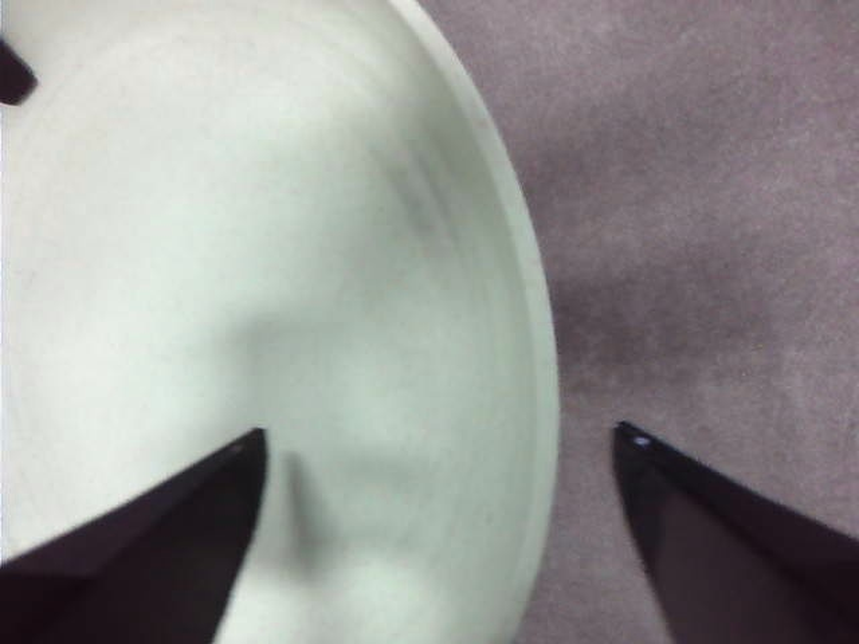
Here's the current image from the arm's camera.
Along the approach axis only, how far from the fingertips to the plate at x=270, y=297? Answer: 2.2cm
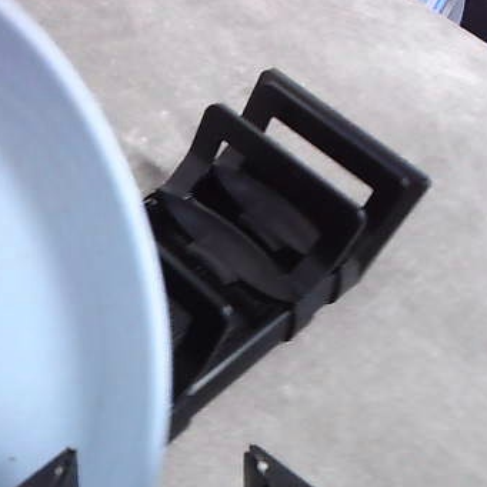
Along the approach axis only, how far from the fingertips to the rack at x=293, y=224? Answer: 25.3cm
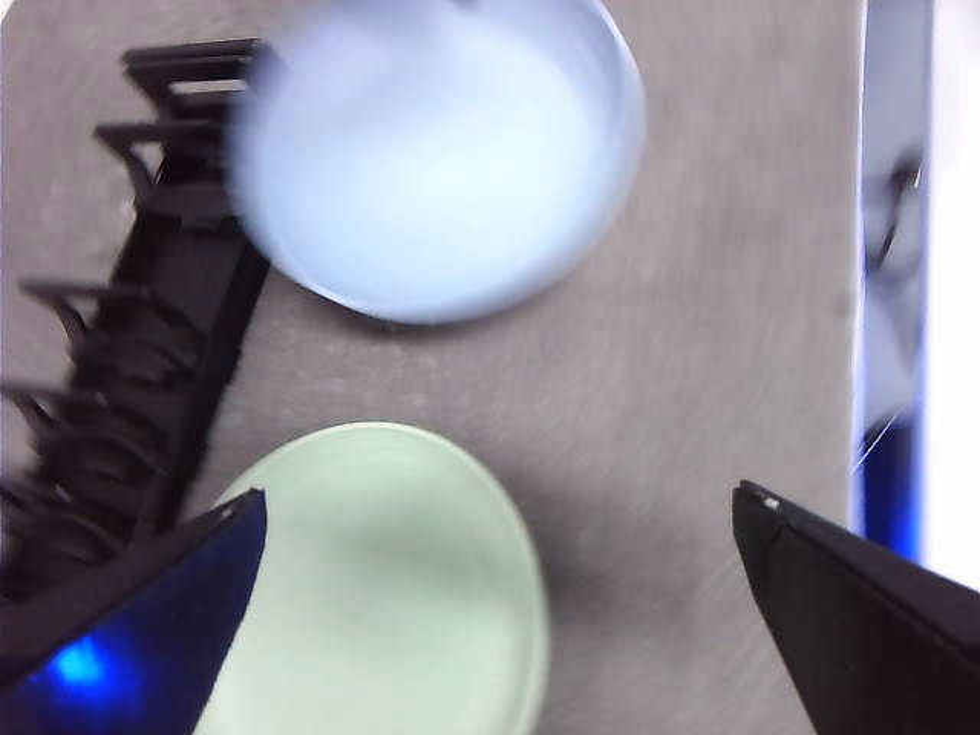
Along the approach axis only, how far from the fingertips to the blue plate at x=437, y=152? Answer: 34.1cm
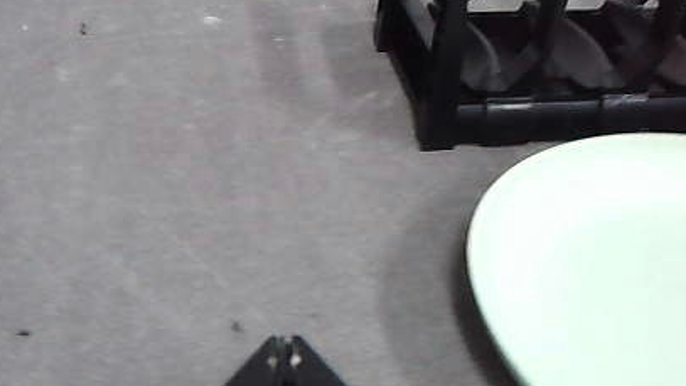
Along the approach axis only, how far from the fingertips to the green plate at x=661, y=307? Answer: 13.8cm
